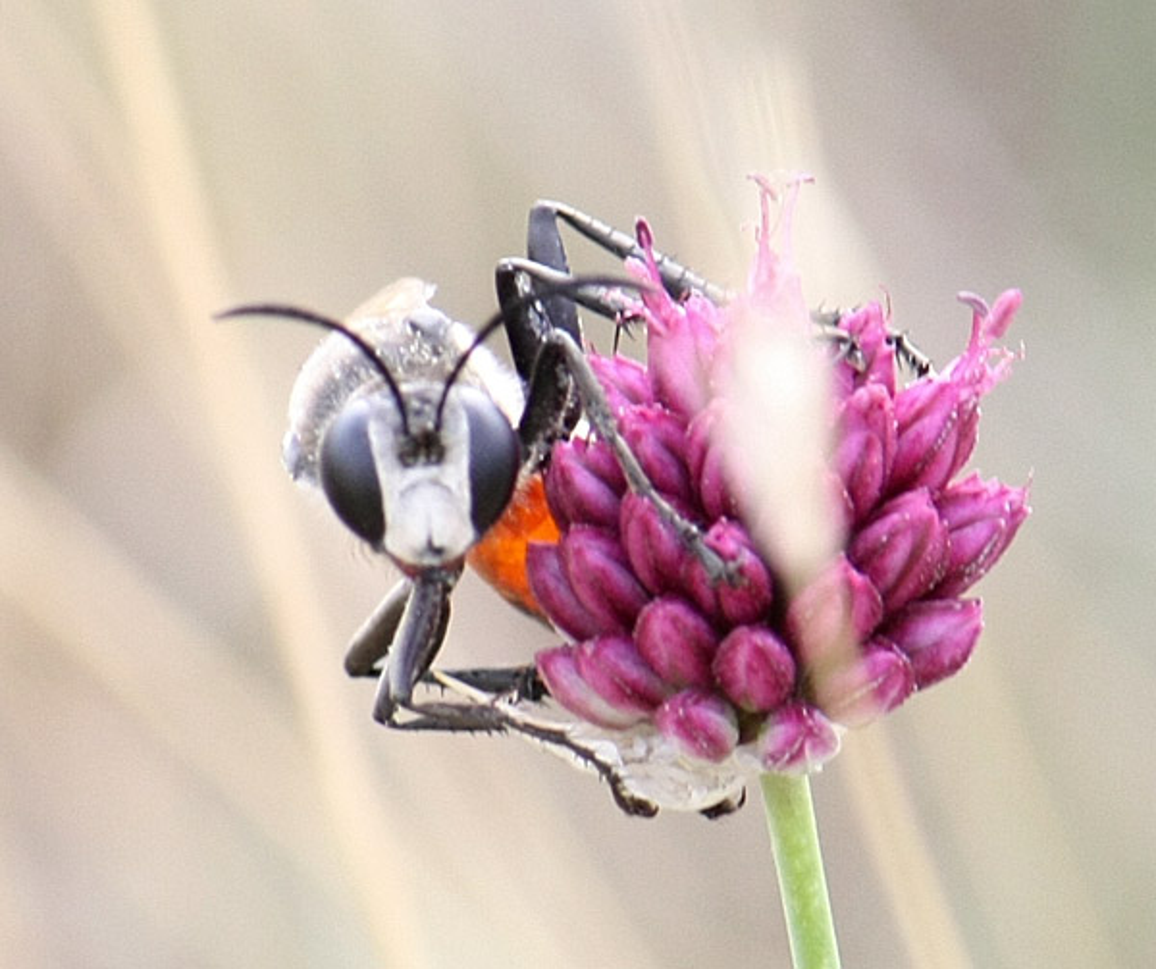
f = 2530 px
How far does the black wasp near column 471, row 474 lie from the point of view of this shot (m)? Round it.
0.07 m

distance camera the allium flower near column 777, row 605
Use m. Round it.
0.07 m

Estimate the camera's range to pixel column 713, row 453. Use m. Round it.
0.07 m

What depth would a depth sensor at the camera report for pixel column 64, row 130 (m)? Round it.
0.11 m

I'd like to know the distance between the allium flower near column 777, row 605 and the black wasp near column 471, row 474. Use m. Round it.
0.01 m

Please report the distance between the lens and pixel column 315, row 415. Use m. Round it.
0.08 m

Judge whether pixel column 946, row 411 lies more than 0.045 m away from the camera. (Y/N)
Y

